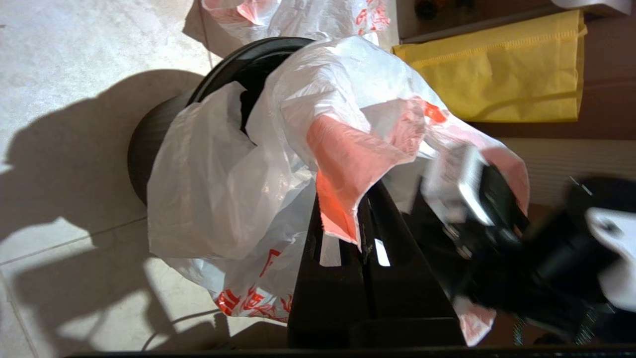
[request] Where along the depth axis is pixel (506, 132), counting from the camera?
1. 140.4 centimetres 2. 82.8 centimetres
[reply] 2. 82.8 centimetres
[request] Let me know the depth of pixel (254, 50).
1. 16.2 centimetres 2. 27.3 centimetres 3. 9.6 centimetres 4. 46.1 centimetres
[reply] 2. 27.3 centimetres
[request] How much distance separates the camera from pixel (73, 317)?
1. 84.5 centimetres 2. 43.5 centimetres
[reply] 2. 43.5 centimetres
[request] What's the camera's distance to pixel (16, 138)?
1. 106.0 centimetres 2. 38.5 centimetres 3. 63.9 centimetres 4. 23.2 centimetres
[reply] 2. 38.5 centimetres
[request] I'd like the distance from the camera to pixel (160, 284).
1. 197.9 centimetres 2. 100.4 centimetres 3. 25.8 centimetres 4. 50.9 centimetres
[reply] 4. 50.9 centimetres
